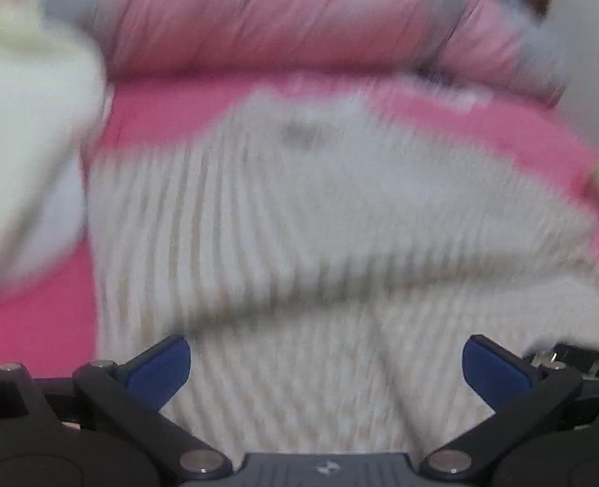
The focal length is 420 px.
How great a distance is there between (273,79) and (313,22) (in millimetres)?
107

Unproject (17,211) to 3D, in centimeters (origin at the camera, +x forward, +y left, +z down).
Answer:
(23.4, 18.8, -2.0)

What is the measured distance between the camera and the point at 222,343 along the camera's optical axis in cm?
21.7

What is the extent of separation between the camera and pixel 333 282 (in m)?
0.23

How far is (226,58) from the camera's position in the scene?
0.56 meters

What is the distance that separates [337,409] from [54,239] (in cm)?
21.9

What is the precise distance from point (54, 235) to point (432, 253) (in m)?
0.26

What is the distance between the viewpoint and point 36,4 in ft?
1.31

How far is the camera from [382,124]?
454 mm

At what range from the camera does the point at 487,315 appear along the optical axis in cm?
24.3

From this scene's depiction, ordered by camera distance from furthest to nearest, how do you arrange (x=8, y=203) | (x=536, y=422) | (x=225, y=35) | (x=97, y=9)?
(x=225, y=35) → (x=97, y=9) → (x=8, y=203) → (x=536, y=422)

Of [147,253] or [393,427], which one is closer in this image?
[393,427]

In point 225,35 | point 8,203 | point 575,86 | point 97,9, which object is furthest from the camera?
point 575,86

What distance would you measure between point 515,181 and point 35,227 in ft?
1.41

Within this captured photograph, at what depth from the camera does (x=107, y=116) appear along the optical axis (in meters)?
0.42

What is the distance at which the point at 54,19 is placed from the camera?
41.2 cm

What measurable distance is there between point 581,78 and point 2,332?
2.05 m

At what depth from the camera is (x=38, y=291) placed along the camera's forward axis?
0.24 meters

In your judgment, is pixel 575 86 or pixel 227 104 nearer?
pixel 227 104

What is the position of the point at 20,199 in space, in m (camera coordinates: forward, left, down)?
(0.240, 0.190, -0.029)

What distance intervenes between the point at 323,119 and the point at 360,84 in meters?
0.27

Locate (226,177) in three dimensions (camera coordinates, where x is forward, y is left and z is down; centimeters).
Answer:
(31.5, 5.6, -4.9)

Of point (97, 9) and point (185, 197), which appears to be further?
point (97, 9)
